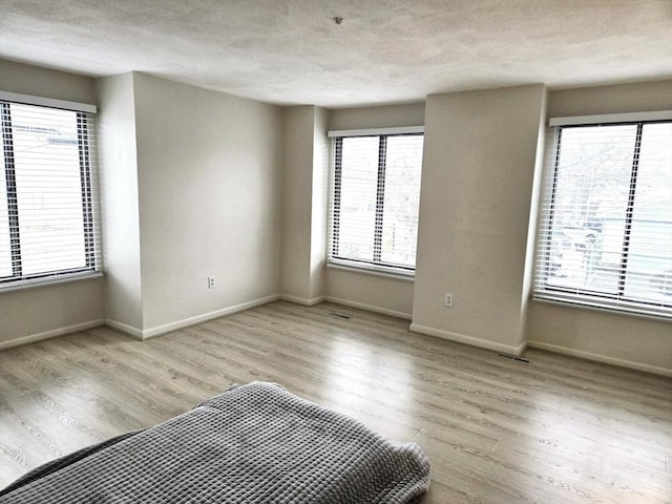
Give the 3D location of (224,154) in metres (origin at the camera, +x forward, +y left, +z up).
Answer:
(4.57, 1.18, 1.02)

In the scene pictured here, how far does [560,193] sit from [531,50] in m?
1.55

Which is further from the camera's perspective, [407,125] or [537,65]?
[407,125]

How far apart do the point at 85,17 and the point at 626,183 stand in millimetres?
4064

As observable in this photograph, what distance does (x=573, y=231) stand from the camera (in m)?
3.86

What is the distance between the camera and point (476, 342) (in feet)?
13.5

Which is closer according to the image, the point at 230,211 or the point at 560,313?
the point at 560,313

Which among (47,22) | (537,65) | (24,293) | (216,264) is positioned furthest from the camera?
(216,264)

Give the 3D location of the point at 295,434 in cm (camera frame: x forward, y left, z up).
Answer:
(190, 18, -80)

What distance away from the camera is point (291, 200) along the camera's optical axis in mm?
5332

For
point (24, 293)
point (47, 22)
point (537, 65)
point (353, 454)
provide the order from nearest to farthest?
point (353, 454)
point (47, 22)
point (537, 65)
point (24, 293)

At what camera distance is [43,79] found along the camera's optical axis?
3650 mm

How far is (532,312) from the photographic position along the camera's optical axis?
13.4 ft

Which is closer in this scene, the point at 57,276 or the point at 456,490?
the point at 456,490

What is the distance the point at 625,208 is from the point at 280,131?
143 inches

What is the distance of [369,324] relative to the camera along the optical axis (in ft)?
15.4

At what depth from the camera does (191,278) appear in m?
4.39

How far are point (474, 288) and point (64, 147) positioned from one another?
3945mm

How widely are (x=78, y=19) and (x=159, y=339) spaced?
8.66 feet

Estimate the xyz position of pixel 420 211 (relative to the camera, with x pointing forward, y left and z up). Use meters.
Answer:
(4.37, -0.85, 0.41)

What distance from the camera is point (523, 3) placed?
2062 millimetres

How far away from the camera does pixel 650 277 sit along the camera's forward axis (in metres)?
3.58

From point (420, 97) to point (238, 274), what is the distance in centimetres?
273
